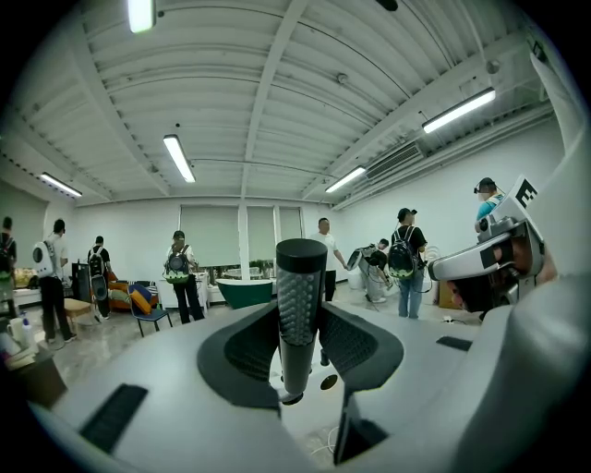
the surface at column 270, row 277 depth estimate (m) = 3.53
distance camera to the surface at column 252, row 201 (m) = 3.53
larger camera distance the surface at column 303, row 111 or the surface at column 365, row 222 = surface at column 365, row 222
